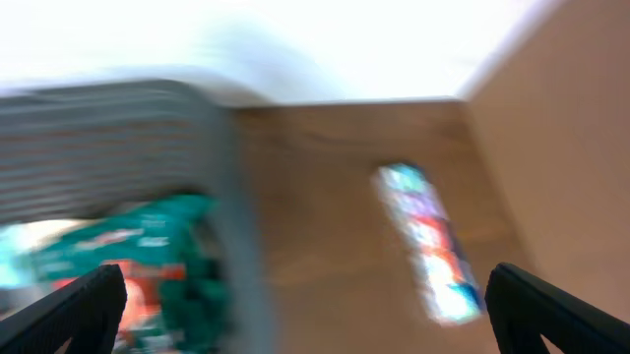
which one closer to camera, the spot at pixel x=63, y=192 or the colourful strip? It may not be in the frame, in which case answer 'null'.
The spot at pixel x=63, y=192
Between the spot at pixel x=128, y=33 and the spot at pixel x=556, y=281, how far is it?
Approx. 82.7 cm
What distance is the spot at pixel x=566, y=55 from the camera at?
Approx. 51.2 cm
